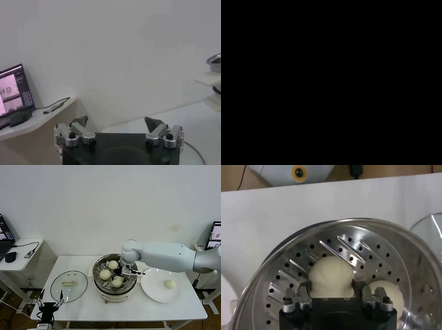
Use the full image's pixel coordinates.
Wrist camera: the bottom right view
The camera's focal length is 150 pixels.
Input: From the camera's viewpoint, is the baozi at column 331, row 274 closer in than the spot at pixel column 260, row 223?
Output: Yes
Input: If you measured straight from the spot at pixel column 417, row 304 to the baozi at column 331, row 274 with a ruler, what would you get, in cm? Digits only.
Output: 17.6
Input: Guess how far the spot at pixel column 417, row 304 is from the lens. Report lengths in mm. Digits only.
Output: 275
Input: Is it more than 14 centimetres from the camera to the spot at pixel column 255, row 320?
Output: Yes
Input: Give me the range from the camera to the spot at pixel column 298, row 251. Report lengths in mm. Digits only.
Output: 224
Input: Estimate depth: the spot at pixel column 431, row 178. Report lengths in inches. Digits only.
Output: 18.3
